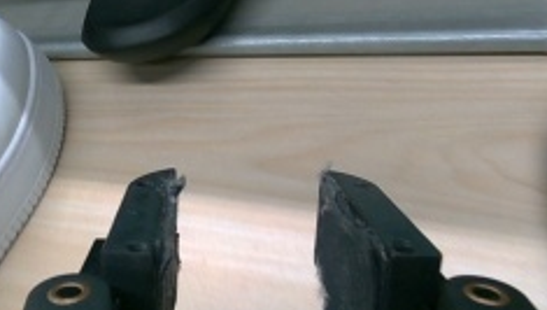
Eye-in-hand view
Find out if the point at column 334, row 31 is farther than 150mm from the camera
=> Yes.
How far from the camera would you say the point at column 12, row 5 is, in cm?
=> 39.0
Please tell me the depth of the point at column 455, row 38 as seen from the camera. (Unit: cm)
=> 24.4
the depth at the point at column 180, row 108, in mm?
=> 263
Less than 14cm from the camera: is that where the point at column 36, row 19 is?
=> No.
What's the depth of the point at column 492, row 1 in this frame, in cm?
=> 26.0
